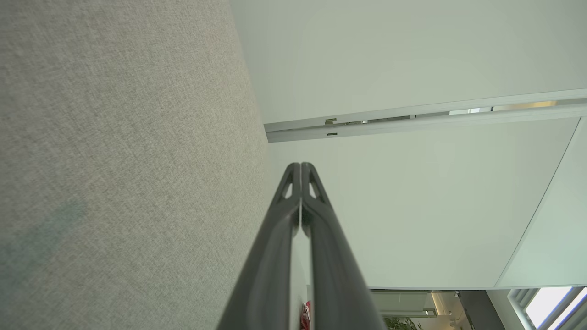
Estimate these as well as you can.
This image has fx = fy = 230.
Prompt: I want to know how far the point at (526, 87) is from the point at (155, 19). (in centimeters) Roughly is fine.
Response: around 89 centimeters

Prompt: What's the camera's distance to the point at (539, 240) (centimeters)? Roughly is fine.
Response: around 91 centimeters

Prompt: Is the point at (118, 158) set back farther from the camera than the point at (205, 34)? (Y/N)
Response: N

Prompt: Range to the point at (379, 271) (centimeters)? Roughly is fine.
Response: around 111 centimeters

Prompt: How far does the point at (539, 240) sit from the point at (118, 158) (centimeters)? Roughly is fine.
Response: around 145 centimeters

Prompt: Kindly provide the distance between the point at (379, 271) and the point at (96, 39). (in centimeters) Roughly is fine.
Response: around 130 centimeters

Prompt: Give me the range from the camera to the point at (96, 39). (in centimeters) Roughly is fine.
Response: around 14 centimeters

